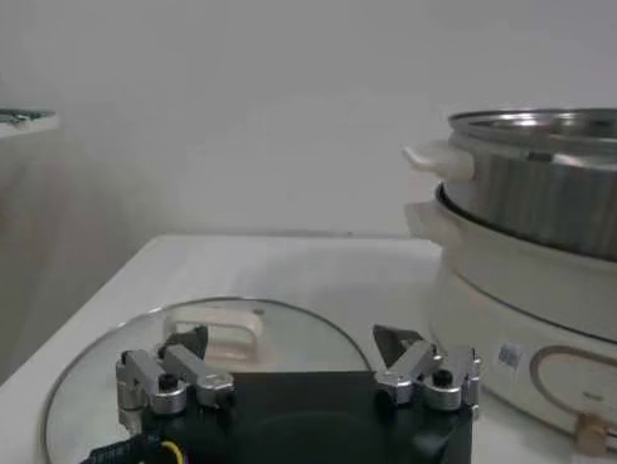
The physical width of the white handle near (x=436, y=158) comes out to 5 cm.
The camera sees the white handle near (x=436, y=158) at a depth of 34 cm.
